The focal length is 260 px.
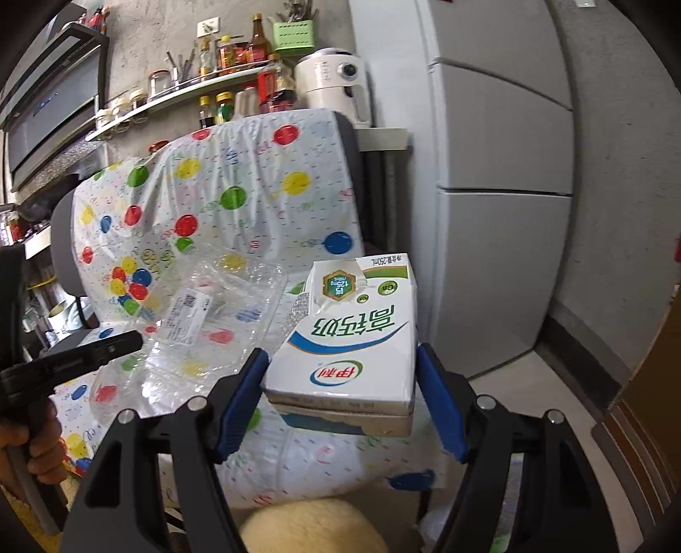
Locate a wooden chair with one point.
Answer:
(639, 426)

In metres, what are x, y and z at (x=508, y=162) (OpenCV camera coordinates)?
(0.367, -0.270, 0.436)

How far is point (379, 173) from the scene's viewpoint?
0.588 meters

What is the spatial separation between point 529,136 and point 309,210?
0.534m

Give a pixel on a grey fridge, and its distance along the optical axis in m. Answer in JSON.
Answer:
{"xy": [502, 170], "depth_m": 0.444}

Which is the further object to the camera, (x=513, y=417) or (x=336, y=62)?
(x=336, y=62)

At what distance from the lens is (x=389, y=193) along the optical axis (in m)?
0.585

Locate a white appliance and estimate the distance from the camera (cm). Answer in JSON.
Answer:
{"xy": [332, 85], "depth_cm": 57.9}

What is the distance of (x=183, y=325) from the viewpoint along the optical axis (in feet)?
0.699

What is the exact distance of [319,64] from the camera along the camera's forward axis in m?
0.551

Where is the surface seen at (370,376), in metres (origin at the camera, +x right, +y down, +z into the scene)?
(0.012, 0.034, 0.097)

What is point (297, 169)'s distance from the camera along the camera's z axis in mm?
436

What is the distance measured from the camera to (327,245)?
0.485m

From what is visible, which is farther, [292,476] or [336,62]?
[336,62]

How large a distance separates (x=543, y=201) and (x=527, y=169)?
110 mm

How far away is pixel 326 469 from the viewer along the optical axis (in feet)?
0.625

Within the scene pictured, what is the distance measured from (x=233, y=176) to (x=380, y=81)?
532mm

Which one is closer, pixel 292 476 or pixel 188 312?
pixel 292 476

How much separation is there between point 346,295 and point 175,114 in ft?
3.396

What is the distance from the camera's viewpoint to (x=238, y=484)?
0.583 feet
